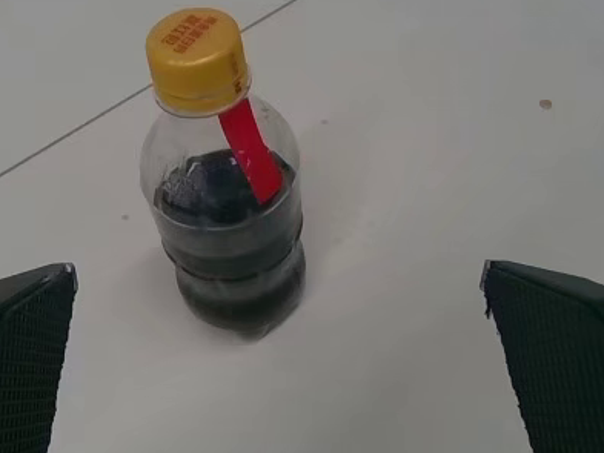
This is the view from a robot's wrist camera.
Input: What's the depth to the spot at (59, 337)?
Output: Its depth is about 9.0 cm.
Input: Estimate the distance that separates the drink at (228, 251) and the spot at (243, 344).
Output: That's roughly 6.4 cm.
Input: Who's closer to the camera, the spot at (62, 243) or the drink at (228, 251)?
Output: The nearer one is the drink at (228, 251).
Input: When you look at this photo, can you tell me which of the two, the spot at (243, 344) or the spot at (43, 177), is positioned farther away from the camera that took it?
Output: The more distant is the spot at (43, 177).
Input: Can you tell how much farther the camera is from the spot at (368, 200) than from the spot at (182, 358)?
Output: By about 5.1 cm.
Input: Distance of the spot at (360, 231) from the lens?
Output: Around 30.5 cm.
